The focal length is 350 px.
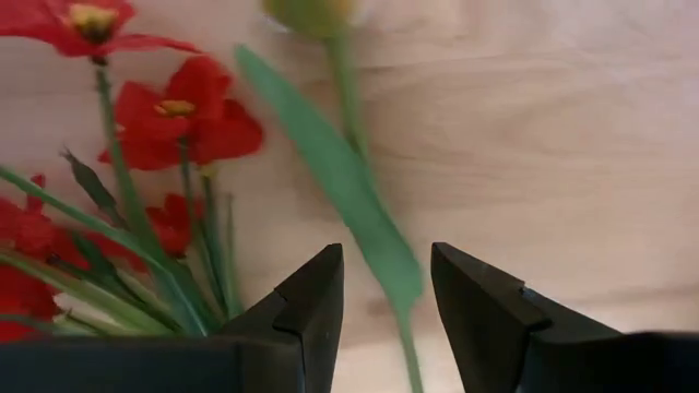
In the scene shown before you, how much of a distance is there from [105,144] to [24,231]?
4.1 centimetres

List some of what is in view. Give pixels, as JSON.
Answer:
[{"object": "pale bud", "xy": [311, 13]}]

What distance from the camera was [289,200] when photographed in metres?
0.12

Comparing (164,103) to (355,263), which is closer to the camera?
(164,103)

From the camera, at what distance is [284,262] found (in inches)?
5.34

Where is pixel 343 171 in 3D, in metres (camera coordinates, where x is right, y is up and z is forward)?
(-0.003, 0.010, 0.120)

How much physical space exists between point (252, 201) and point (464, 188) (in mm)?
76

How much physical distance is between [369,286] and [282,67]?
3.46 inches

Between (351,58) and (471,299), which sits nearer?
(471,299)

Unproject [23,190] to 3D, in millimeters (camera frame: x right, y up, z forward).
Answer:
(-109, 3, 116)

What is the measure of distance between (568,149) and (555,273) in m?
0.06

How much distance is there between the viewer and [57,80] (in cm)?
10.4

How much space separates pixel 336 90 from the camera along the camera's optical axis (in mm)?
110

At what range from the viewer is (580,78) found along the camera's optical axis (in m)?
0.11

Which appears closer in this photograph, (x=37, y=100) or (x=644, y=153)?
(x=37, y=100)

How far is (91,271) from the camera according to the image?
0.12m

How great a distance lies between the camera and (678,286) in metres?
0.15

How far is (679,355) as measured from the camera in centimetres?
3.4
